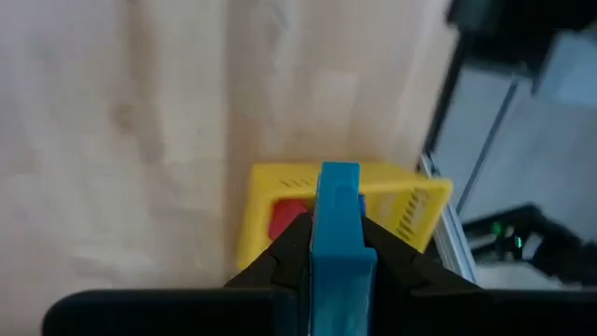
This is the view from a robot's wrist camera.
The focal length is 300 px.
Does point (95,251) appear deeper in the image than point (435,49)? Nope
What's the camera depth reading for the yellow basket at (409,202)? 241 mm
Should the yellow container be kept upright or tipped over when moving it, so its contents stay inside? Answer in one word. Upright
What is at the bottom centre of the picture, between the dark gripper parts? It is a light blue, block-like object.
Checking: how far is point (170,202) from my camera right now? 189 mm
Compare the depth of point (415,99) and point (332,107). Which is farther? Point (415,99)
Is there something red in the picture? Yes, there is.
